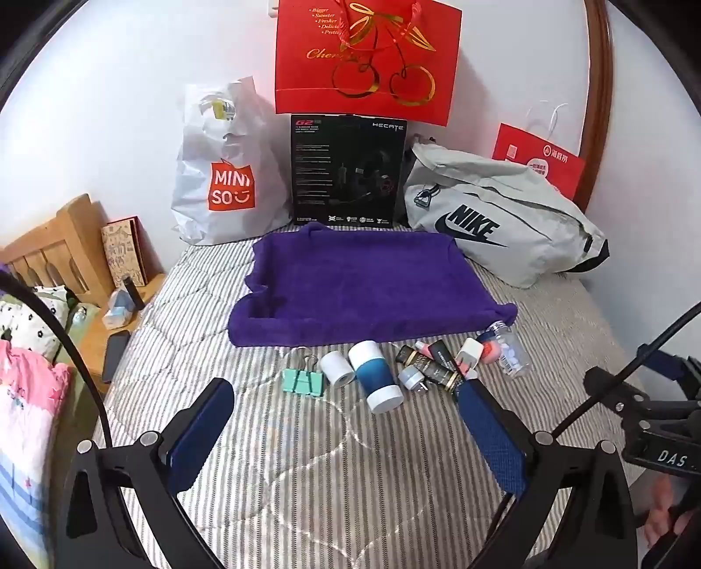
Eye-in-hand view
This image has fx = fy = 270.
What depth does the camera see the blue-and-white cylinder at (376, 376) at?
The blue-and-white cylinder at (376, 376) sits about 260 mm away.
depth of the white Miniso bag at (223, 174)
Somewhere near 373 mm.
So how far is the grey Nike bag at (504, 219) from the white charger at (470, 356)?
That's roughly 260 mm.
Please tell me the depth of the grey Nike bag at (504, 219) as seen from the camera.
Around 387 mm.
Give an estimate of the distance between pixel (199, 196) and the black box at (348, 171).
approx 277 mm
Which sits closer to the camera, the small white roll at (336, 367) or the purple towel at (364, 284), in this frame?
It's the small white roll.
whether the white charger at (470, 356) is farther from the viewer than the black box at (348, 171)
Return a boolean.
false
